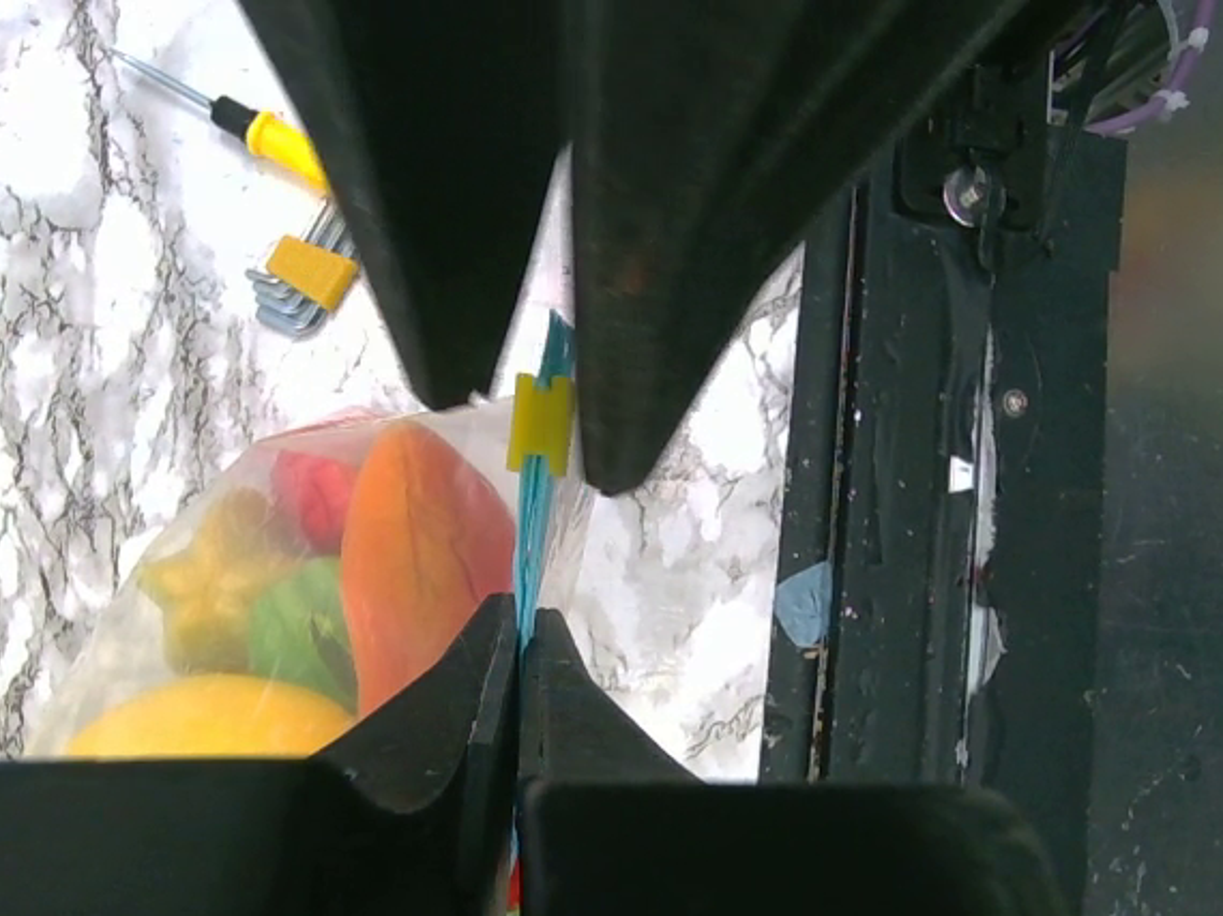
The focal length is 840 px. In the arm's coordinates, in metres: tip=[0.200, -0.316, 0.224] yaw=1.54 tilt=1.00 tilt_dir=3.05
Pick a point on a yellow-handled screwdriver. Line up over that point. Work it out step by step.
Yellow-handled screwdriver: pixel (264, 134)
Spot straight below the gripper: (493, 630)
Gap right in the picture ≈ -0.095 m
Gap up in the picture ≈ 0.202 m
Picture right, in the arm's axes = (cos(yaw), sin(yaw)) = (cos(1.54), sin(1.54)) = (0.031, 1.000)
Picture up, in the arm's axes = (-sin(yaw), cos(yaw)) = (-1.000, 0.031)
Move = gap right · picture right + gap up · picture up = -0.095 · (0.031, 1.000) + 0.202 · (-1.000, 0.031) = (-0.205, -0.089) m
Target = tip + move = (0.200, -0.316) + (-0.205, -0.089) = (-0.005, -0.405) m
Length of the move = √((-0.205)² + (-0.089)²) = 0.223 m
Lined up before the move (within 0.02 m)? 0.223 ≥ 0.02, so no
